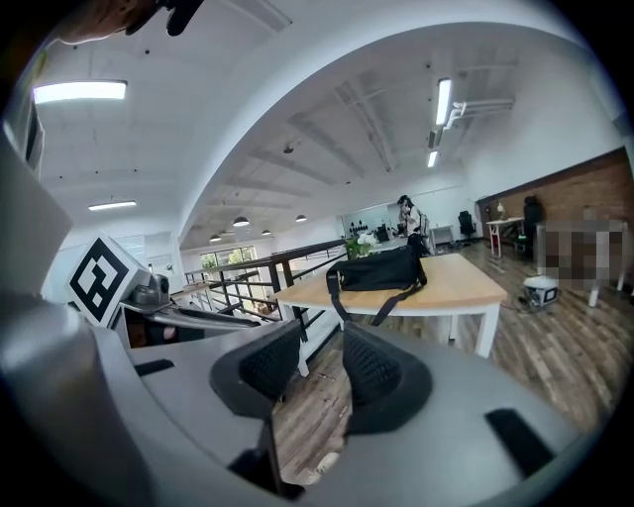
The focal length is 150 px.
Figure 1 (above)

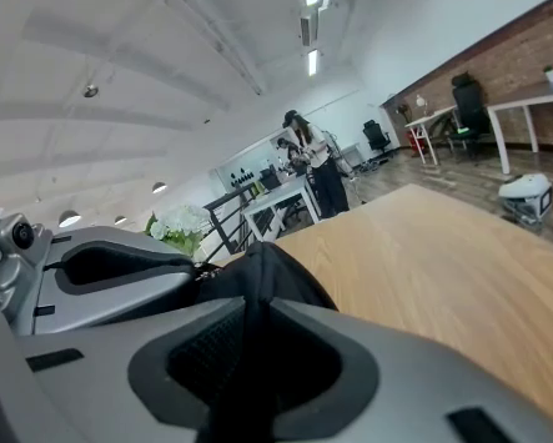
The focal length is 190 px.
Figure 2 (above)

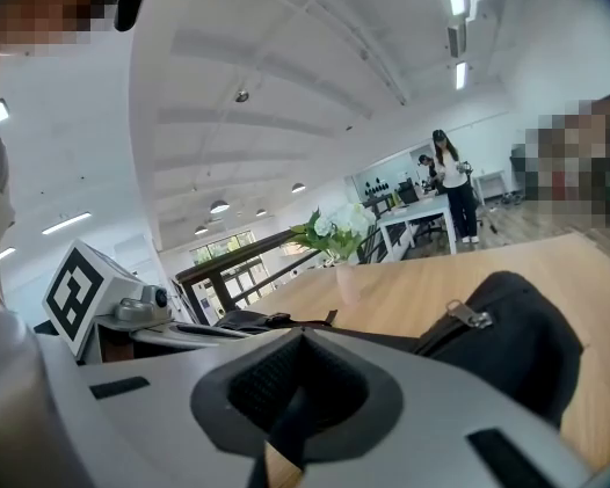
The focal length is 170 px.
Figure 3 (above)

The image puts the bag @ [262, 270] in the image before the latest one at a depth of 0.4 feet.
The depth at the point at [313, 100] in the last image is 10.9 feet.
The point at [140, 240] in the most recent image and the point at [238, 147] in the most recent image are 12.3 feet apart.
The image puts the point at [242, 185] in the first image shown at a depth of 13.7 feet.
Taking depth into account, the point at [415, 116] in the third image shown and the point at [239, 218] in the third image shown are 21.2 feet apart.
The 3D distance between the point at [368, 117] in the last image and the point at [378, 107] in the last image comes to 1.6 feet.
